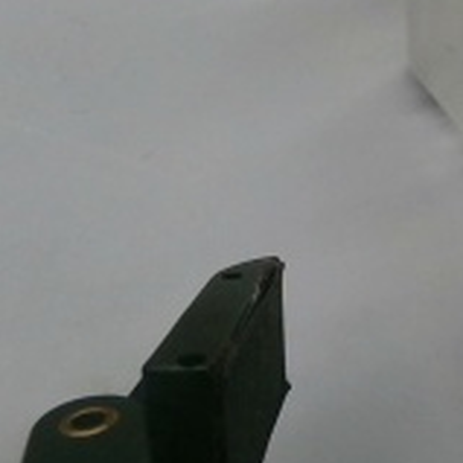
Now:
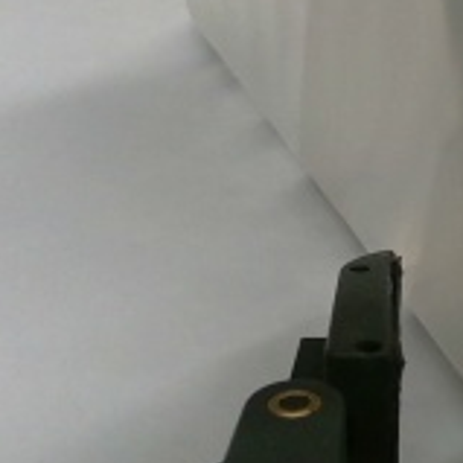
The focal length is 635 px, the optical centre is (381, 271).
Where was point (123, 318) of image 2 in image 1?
[373, 331]
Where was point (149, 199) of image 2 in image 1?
[385, 226]
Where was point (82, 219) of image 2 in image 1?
[330, 242]
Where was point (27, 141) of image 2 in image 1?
[278, 172]
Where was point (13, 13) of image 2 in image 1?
[255, 60]
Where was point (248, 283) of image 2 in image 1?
out of view
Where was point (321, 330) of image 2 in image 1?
out of view
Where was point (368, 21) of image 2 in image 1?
out of view
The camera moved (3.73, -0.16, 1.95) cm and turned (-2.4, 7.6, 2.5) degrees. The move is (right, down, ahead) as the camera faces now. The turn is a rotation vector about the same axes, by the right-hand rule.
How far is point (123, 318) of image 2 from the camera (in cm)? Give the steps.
Same point in image 1: (373, 331)
Lens distortion: small
Corrected for the turn = (373, 331) rotated by (2.4, -7.6, -2.5) degrees = (290, 307)
Disparity in x = 290 - 123 = 167 px
Pixels from centre = 290 - 381 = -91 px
Depth = (focal length * move right - pixels from centre * move ahead) / disparity = (635 * 3.73 - (-91) * 1.95) / 167 = (2368.55 - (-177.45)) / 167 = 2546 / 167 = 15.2 cm
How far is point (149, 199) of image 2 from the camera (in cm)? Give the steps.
Same point in image 1: (385, 226)
Lens distortion: small
Corrected for the turn = (385, 226) rotated by (2.4, -7.6, -2.5) degrees = (298, 200)
Disparity in x = 298 - 149 = 149 px
Pixels from centre = 298 - 381 = -83 px
Depth = (focal length * move right - pixels from centre * move ahead) / disparity = (635 * 3.73 - (-83) * 1.95) / 149 = (2368.55 - (-161.85)) / 149 = 2530.4 / 149 = 17.0 cm
